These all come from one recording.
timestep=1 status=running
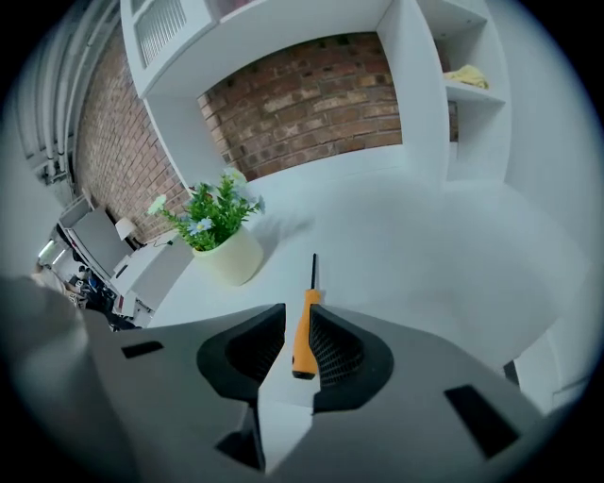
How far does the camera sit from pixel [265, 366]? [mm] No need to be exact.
About 71 millimeters from the camera.
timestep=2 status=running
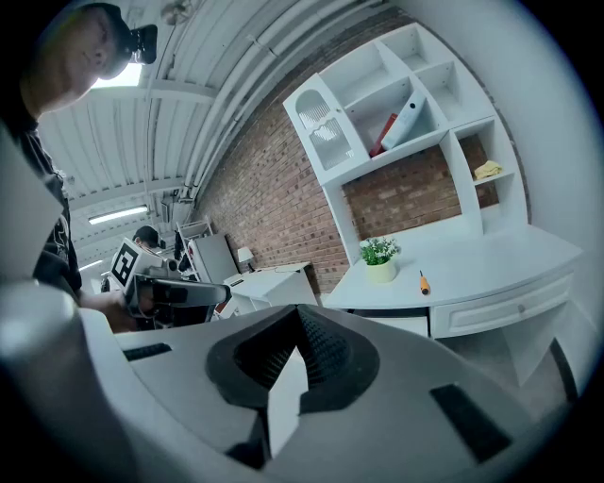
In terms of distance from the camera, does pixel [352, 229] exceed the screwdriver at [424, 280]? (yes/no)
Yes.
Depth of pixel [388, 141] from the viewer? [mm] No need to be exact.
That's 519 millimeters.
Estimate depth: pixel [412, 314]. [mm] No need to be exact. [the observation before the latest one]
That's 117 millimeters.
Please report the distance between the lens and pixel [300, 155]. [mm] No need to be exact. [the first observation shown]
Its depth is about 551 millimeters.
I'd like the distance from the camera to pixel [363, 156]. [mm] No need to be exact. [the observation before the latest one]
Estimated at 449 millimeters.
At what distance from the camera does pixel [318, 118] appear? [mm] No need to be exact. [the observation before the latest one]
It's about 450 millimeters away.
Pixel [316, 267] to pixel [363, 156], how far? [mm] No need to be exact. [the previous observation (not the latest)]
Roughly 463 millimeters.
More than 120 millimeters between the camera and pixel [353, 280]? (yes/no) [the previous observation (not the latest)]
Yes.
